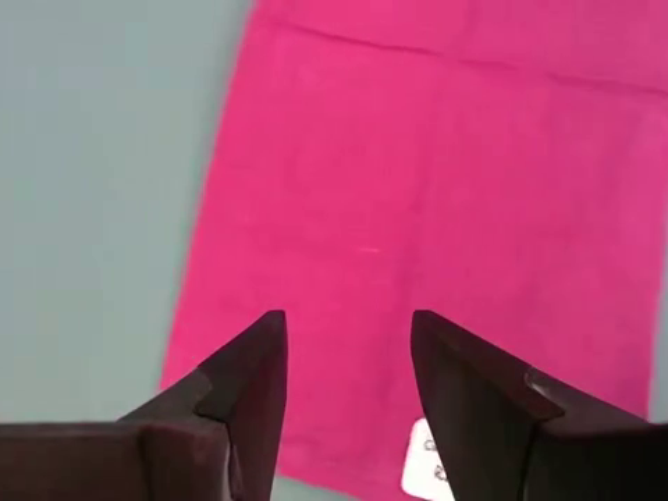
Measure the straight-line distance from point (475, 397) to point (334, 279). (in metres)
0.171 m
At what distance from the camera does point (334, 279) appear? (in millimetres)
244 mm
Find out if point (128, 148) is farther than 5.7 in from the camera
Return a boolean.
True
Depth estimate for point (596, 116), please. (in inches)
10.0 in
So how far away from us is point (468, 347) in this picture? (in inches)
3.4 in
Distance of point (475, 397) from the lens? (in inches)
2.9 in
